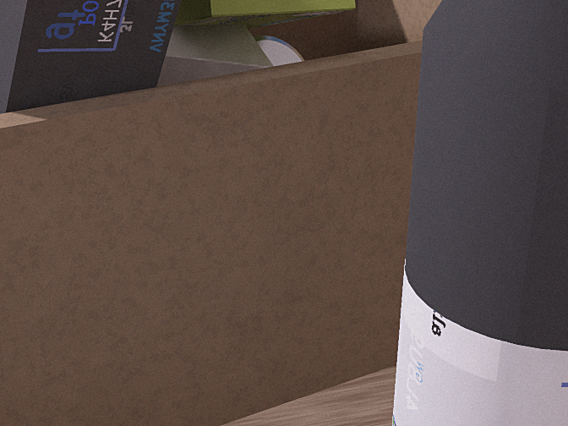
which is nearer, pixel column 196, row 212 or pixel column 334, row 346
pixel column 196, row 212
How much distance separates the camera from pixel column 330, row 320? In mm, please.
~550 mm
farther from camera: pixel column 546, row 122 or pixel column 3, row 406?
pixel column 3, row 406
Determine the distance from pixel column 196, row 212 to pixel column 330, row 320. In mm, please.
~105 mm
